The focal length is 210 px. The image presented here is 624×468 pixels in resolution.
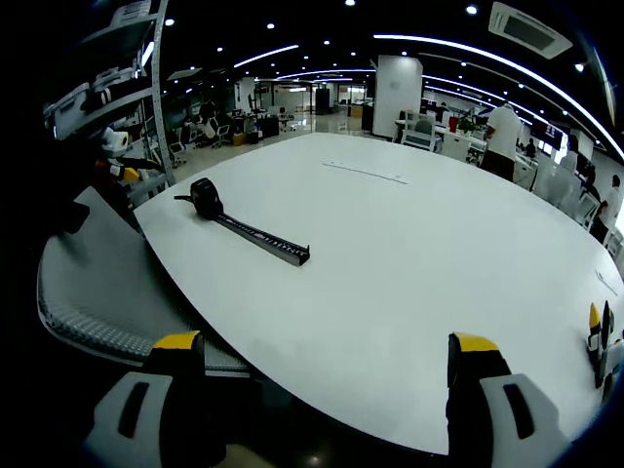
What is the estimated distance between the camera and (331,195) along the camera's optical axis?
503mm

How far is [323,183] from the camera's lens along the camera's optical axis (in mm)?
563

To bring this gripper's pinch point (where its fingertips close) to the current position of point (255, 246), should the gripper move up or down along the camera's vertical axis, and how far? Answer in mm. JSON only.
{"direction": "up", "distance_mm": 51}

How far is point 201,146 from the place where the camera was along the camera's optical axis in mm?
4685

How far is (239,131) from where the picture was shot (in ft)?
15.043

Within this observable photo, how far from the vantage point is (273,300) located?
0.861ft

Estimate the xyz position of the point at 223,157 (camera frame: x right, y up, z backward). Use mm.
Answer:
(-1923, 1666, -3638)

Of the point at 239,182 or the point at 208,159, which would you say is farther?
the point at 208,159

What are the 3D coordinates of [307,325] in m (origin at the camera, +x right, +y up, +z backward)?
(-0.014, -0.102, -0.234)

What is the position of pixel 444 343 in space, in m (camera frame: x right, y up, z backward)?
(0.155, -0.129, -0.198)

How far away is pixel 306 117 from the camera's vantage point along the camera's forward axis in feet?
17.568

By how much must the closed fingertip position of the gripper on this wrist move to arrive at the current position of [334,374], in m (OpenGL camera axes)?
(0.013, -0.080, -0.058)

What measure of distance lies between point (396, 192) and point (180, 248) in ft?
1.757

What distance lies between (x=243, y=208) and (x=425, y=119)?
291.8cm

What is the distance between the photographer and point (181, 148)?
4102mm

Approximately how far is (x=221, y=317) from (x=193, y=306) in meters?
0.055

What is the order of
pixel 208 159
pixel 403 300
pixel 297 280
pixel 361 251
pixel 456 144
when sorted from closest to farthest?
pixel 403 300
pixel 297 280
pixel 361 251
pixel 456 144
pixel 208 159

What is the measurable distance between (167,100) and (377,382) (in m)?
7.260

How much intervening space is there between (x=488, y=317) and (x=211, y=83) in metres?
7.649

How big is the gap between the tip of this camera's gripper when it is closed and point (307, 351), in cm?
10.4

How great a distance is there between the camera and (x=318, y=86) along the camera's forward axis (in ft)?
17.654

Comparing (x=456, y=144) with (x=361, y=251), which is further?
(x=456, y=144)

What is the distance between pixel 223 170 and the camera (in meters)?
0.718

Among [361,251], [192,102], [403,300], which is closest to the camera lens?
[403,300]

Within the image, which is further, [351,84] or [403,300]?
[351,84]

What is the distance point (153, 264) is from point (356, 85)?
7.042 metres

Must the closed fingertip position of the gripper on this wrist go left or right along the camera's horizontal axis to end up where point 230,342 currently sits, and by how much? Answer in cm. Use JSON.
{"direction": "left", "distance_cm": 11.0}
